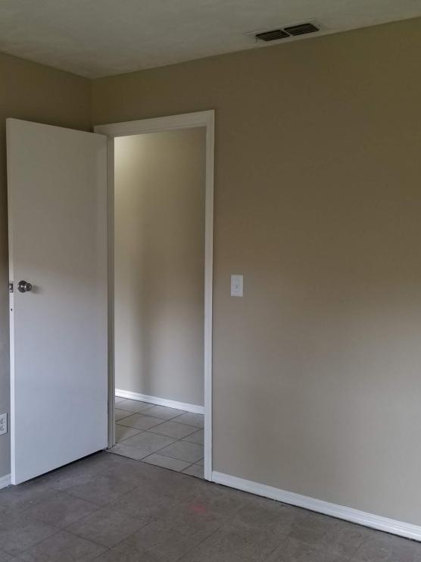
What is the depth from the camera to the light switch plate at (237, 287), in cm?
321.9
